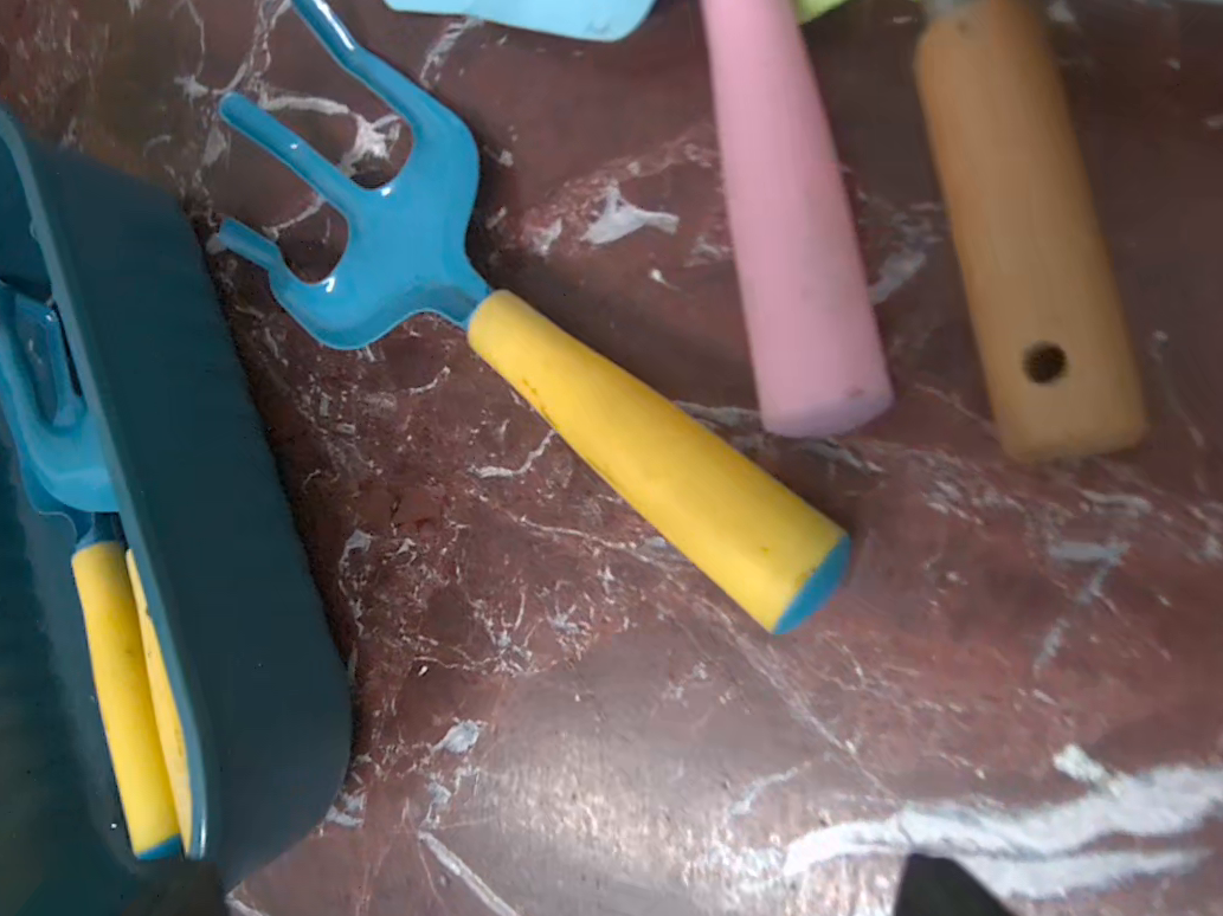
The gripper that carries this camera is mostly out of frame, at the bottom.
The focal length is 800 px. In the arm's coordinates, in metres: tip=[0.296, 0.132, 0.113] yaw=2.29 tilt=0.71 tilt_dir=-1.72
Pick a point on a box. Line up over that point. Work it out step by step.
Box: pixel (250, 533)
Going straight down, the gripper lands at: (775, 699)
Error right in the picture ≈ -0.147 m
Error up in the picture ≈ 0.033 m
Picture right, in the arm's axes = (cos(yaw), sin(yaw)) = (cos(2.29), sin(2.29)) = (-0.659, 0.752)
Picture up, in the arm's axes = (-sin(yaw), cos(yaw)) = (-0.752, -0.659)
Move = error right × picture right + error up × picture up = -0.147 × (-0.659, 0.752) + 0.033 × (-0.752, -0.659) = (0.072, -0.132) m
New position = tip + move = (0.296, 0.132) + (0.072, -0.132) = (0.368, 0.000) m
Length of the move = √(0.072² + (-0.132)²) = 0.150 m
Lined up before moving (within 0.02 m)? 0.150 ≥ 0.02, so no
